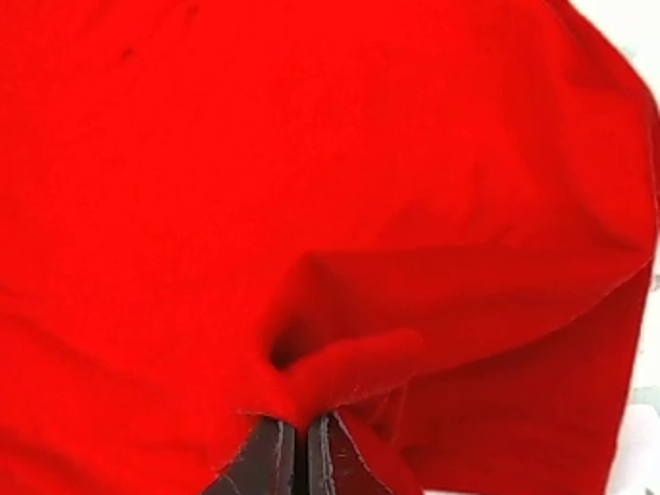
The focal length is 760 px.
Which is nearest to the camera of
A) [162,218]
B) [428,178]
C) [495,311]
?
[495,311]

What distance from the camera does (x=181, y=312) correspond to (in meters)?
0.32

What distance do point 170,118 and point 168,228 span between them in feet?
0.16

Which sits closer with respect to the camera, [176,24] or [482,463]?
[482,463]

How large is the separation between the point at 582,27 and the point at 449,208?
80 millimetres

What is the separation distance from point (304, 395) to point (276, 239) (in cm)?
17.8

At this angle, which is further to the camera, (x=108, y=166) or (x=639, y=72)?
(x=108, y=166)

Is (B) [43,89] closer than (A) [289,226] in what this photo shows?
No

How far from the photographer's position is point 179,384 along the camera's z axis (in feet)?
1.04

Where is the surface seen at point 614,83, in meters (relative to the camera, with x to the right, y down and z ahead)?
(0.100, -0.057, 0.275)

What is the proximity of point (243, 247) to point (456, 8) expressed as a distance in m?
0.13

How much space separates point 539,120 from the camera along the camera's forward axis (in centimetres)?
28.1

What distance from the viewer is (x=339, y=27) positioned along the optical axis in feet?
1.05

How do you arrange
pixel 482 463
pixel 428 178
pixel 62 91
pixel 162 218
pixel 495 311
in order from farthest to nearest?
1. pixel 62 91
2. pixel 162 218
3. pixel 428 178
4. pixel 482 463
5. pixel 495 311

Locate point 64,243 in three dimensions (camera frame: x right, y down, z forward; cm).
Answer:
(-12.2, -0.2, 34.7)

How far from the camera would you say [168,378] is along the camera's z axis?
32.0 centimetres

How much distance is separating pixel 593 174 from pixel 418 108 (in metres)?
0.07

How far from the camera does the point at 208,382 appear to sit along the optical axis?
0.32 meters

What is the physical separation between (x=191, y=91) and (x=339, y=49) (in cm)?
6.9

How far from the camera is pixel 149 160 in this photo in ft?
1.12

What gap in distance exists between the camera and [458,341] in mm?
240

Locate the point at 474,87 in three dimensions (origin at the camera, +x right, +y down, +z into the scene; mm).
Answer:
(55, -60, 298)

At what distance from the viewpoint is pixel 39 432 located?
12.79 inches
